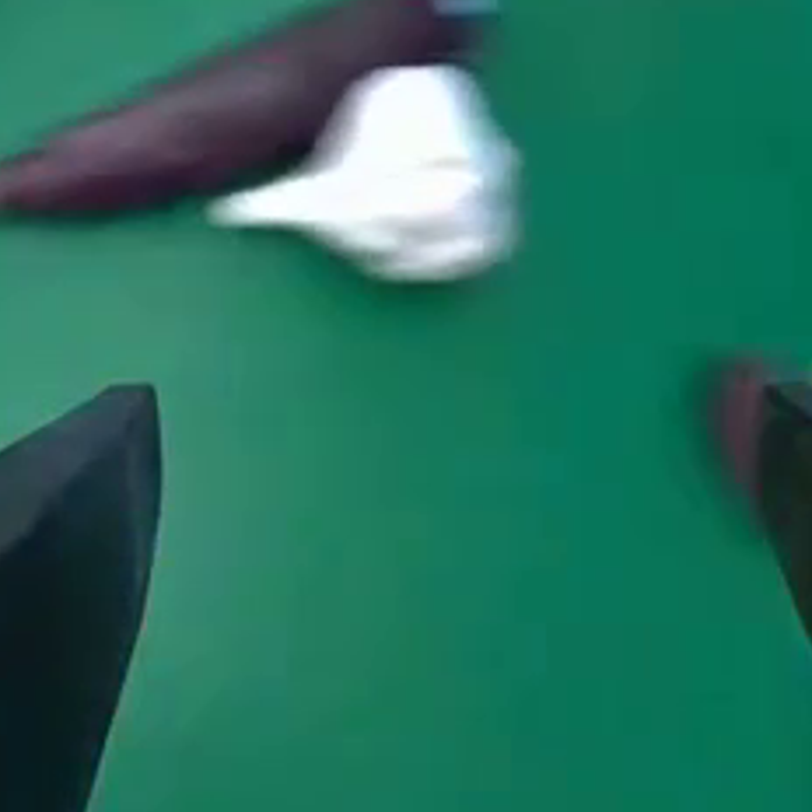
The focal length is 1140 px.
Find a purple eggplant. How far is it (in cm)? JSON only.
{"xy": [215, 127], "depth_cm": 32.7}
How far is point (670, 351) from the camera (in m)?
0.362
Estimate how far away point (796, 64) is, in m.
0.429
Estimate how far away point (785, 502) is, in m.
0.101
